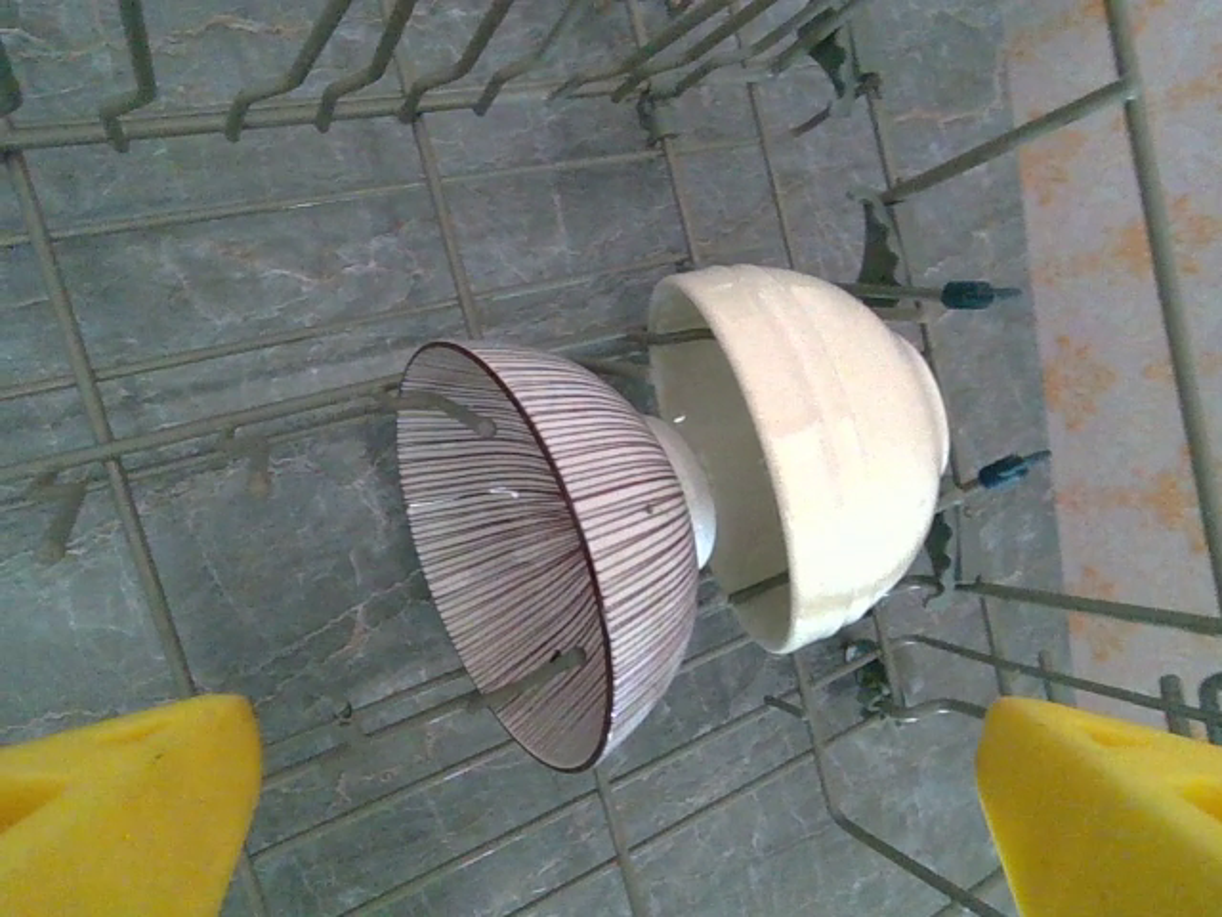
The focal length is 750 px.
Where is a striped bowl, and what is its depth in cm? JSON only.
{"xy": [554, 535], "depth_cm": 23.3}
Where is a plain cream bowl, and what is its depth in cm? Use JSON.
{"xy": [808, 409], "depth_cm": 17.4}
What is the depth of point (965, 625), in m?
0.375
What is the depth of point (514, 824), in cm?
27.9
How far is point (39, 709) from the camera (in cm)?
22.2
